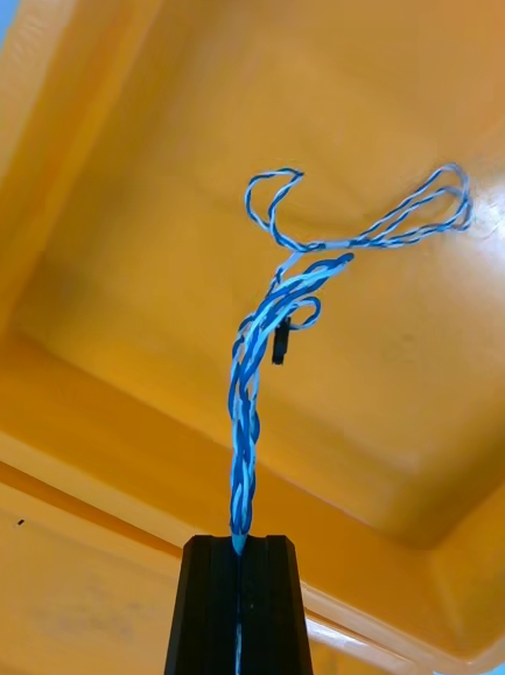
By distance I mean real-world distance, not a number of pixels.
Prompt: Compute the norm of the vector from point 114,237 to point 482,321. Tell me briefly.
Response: The distance of point 114,237 from point 482,321 is about 19.7 cm.

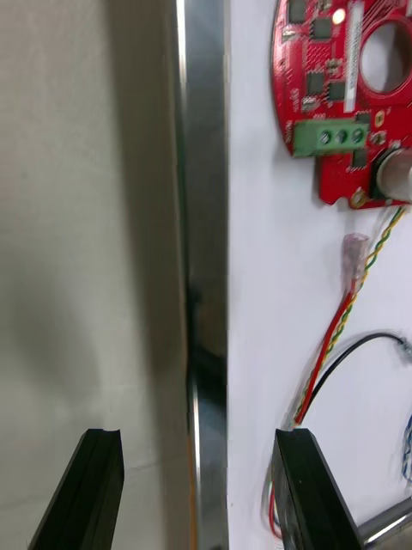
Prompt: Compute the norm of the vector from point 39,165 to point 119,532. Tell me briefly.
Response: The distance of point 39,165 from point 119,532 is about 14.7 cm.

